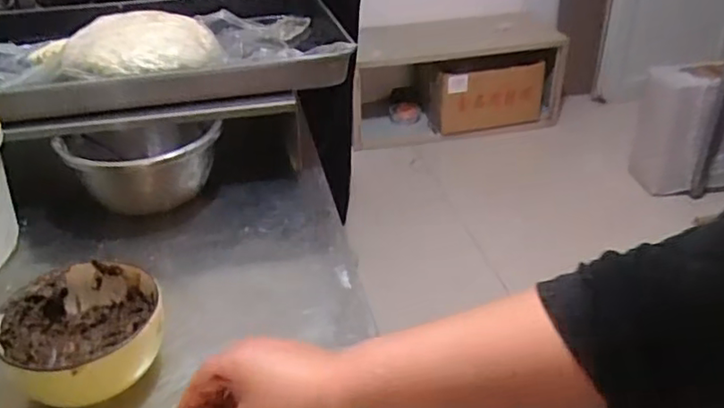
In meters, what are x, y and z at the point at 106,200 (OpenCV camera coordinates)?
(-0.297, -0.004, 0.715)

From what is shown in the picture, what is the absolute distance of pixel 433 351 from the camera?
39.0 centimetres

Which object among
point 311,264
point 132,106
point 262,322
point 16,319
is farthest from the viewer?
point 132,106

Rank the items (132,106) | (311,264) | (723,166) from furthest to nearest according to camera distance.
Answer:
(723,166) → (132,106) → (311,264)

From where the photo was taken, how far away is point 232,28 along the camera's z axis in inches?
39.40

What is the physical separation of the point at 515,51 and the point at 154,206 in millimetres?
2353

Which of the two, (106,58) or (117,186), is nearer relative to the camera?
(117,186)

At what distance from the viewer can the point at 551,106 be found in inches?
111.78

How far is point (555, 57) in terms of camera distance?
9.126 feet

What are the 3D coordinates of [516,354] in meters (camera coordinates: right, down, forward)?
(0.092, 0.090, 0.381)

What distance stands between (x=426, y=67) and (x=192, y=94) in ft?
6.71

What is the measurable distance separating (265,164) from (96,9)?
0.49 metres

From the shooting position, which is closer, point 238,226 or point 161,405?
point 161,405

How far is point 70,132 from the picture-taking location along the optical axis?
72.0 cm

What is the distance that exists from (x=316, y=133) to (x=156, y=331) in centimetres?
43.6

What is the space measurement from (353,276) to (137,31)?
1.518ft

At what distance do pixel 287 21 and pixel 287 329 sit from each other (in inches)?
23.89

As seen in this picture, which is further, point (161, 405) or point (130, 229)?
point (130, 229)

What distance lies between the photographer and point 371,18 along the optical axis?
9.288ft

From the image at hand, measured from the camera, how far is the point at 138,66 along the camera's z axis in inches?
30.91

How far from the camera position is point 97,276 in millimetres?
550

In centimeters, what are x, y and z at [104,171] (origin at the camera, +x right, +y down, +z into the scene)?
(-28.0, -3.6, 66.8)

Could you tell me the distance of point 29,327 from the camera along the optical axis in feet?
1.64
